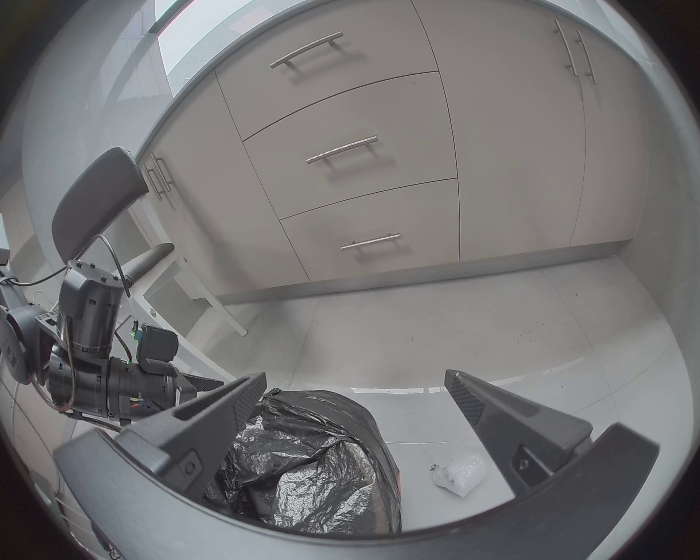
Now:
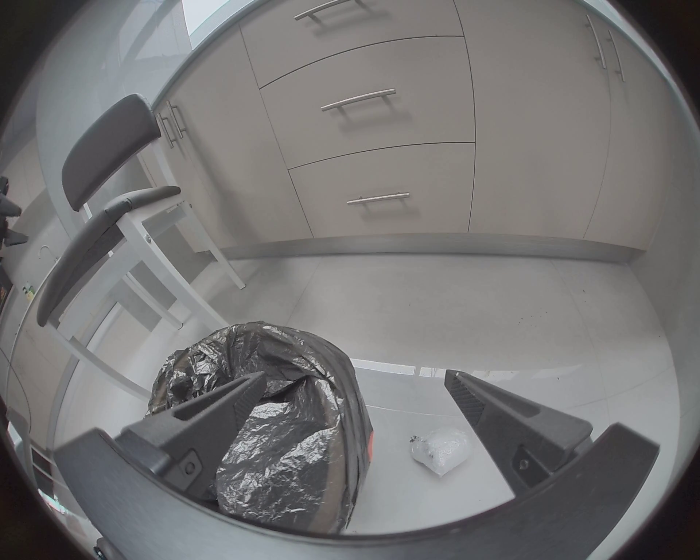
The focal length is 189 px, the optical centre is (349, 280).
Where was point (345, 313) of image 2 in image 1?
[351, 354]
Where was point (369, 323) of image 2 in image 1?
[376, 362]
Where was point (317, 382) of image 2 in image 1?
[348, 445]
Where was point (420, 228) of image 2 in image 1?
[413, 263]
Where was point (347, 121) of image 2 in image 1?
[333, 171]
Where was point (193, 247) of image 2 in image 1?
[189, 295]
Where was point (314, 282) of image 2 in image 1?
[316, 324]
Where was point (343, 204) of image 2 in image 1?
[337, 248]
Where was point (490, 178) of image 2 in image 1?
[475, 209]
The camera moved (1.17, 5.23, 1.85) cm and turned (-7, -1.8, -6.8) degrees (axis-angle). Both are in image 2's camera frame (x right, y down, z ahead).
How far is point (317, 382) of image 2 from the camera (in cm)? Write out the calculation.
In image 1: (348, 445)
Lens distortion: too large to triangulate
Estimated depth ≈ 13.2 cm
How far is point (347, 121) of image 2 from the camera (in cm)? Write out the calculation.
In image 1: (333, 171)
Lens distortion: too large to triangulate
Estimated depth ≈ 33.4 cm
